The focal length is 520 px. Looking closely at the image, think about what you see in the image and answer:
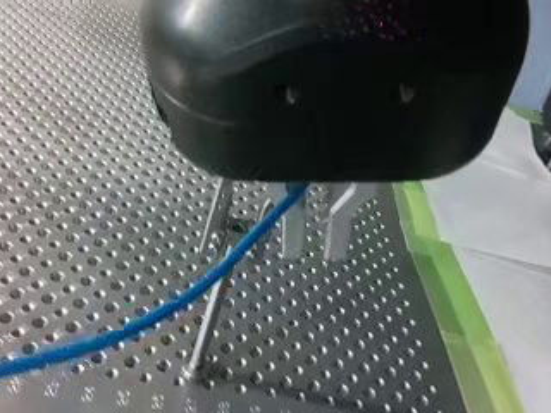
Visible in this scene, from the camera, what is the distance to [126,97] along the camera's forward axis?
0.57m

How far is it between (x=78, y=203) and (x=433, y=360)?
0.30 metres

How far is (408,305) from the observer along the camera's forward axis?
1.434 feet

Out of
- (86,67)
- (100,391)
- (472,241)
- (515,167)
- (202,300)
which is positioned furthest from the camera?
(515,167)

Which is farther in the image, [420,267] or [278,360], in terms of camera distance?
[420,267]

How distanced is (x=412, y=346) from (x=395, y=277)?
0.07m

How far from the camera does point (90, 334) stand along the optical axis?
0.33m

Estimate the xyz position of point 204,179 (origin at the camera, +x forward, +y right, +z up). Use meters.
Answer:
(0.495, -0.068, 0.025)

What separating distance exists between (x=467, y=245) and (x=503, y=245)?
53 mm

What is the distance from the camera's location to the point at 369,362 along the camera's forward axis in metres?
0.38

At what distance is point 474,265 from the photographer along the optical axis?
0.51m

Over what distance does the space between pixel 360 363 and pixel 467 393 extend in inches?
3.24

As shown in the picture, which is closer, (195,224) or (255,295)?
(255,295)

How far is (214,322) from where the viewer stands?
0.991 ft

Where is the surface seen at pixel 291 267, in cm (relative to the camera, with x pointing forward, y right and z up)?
(43.3, 1.4, -5.1)

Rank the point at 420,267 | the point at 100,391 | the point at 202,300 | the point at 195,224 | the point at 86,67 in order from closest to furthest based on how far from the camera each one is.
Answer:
the point at 100,391 → the point at 202,300 → the point at 195,224 → the point at 420,267 → the point at 86,67

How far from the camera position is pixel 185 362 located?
1.100 feet

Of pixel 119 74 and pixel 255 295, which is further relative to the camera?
pixel 119 74

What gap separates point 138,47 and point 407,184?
380mm

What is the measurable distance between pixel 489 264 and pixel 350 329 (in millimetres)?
201

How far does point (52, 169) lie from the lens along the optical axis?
0.45m

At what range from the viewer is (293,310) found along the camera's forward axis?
39.6 centimetres

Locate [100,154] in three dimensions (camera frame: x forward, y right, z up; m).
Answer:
(0.483, -0.161, 0.048)
